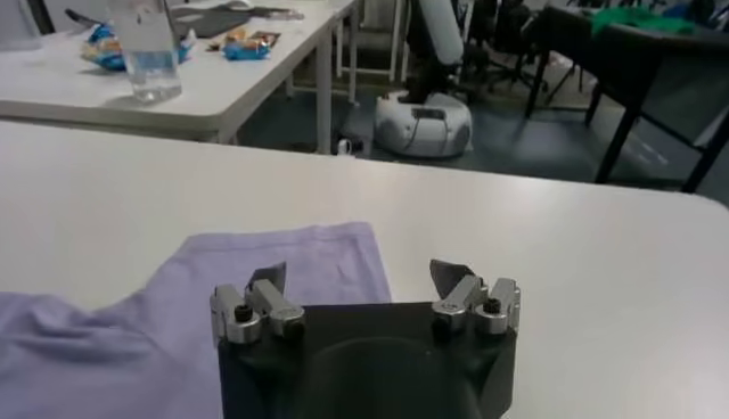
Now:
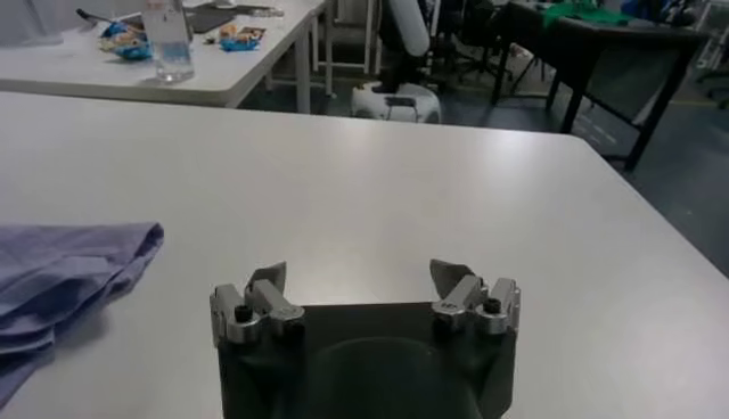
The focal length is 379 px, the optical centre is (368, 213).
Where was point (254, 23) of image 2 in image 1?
[269, 27]
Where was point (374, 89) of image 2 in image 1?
[400, 99]
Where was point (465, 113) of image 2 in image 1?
[496, 126]
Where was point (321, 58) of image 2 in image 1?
[345, 63]
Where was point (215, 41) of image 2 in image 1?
[220, 48]
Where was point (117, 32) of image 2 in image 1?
[103, 36]
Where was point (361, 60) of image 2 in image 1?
[387, 67]
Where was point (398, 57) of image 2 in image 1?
[426, 64]
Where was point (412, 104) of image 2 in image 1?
[442, 116]
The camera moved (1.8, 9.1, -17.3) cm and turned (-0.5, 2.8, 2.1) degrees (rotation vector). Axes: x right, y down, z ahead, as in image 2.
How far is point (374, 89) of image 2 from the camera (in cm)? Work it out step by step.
In image 1: (400, 99)
Lens distortion: small
With the camera's turn undone = (400, 99) rotated by (0.5, -2.8, -2.1) degrees = (377, 95)
Parallax in y = 95 - 89 = 6 px, too small to triangulate
Estimated depth ≈ 242.6 cm
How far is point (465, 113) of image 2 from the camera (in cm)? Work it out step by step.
In image 1: (496, 126)
Lens distortion: small
With the camera's turn undone = (496, 126) rotated by (0.5, -2.8, -2.1) degrees = (473, 120)
Parallax in x = 473 - 465 = 8 px, too small to triangulate
Estimated depth ≈ 298.1 cm
